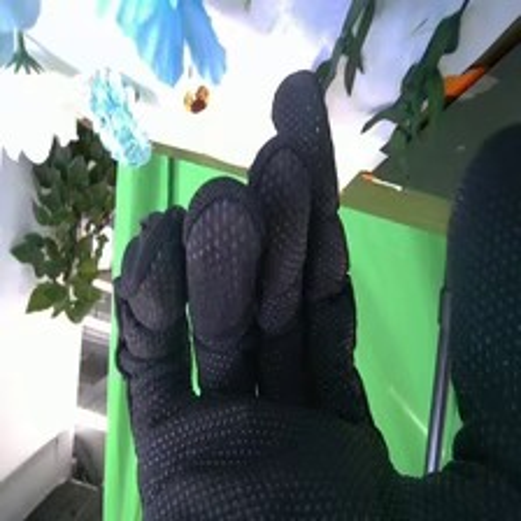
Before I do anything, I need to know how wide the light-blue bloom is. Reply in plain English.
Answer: The light-blue bloom measures 2.6 cm across.
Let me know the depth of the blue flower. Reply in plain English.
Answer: Looking through the camera, the blue flower is about 7.4 cm away.
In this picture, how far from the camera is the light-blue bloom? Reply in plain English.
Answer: Along the camera's viewing axis, the light-blue bloom is 17.9 cm out.
